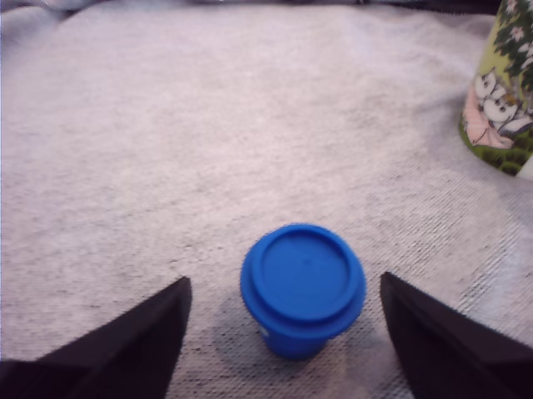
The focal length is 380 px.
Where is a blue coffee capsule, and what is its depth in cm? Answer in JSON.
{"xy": [303, 288], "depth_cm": 10.4}
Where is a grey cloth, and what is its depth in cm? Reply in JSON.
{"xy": [208, 125], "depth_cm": 20.7}
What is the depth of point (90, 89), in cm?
22.4
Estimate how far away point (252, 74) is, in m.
0.24
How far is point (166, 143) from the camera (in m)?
0.20
